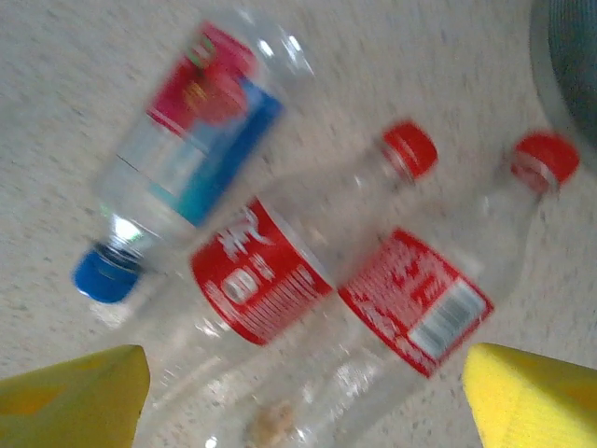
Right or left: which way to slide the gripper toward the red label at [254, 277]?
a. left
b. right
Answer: a
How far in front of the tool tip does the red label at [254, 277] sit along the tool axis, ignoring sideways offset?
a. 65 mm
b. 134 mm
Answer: a
